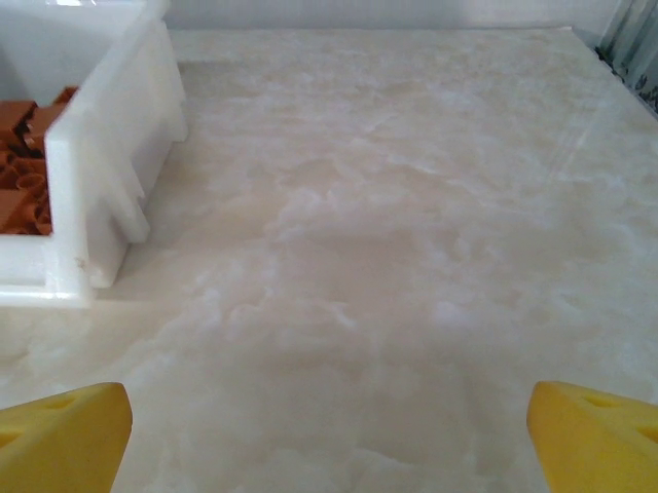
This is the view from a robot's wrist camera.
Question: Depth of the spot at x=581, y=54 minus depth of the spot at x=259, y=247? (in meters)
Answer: 0.149 m

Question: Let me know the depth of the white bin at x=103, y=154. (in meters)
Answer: 0.171 m

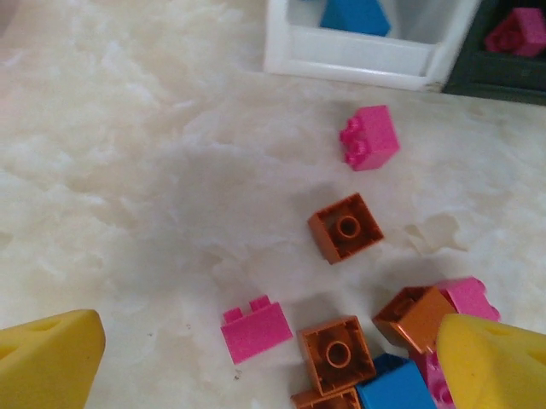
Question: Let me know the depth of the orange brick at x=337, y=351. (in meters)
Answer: 0.181 m

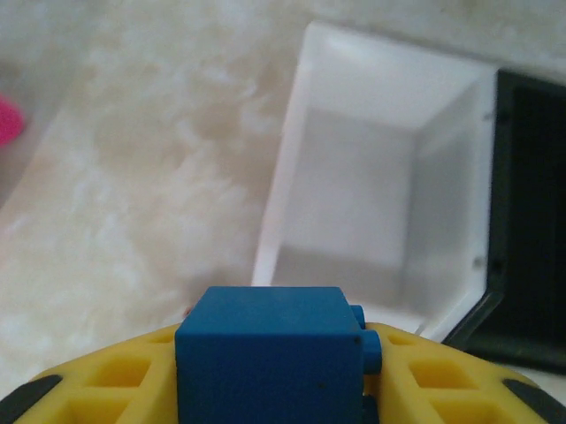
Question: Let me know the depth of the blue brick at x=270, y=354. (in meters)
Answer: 0.070 m

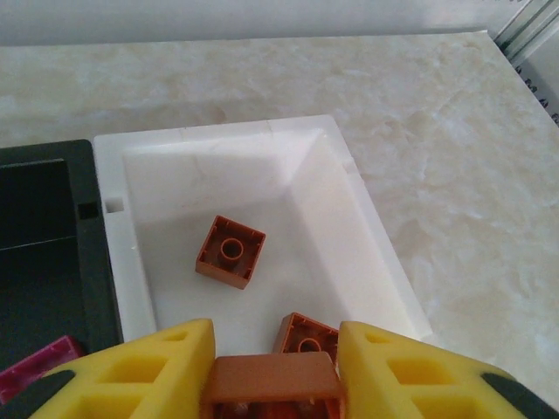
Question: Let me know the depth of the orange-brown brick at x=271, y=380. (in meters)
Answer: 0.082 m

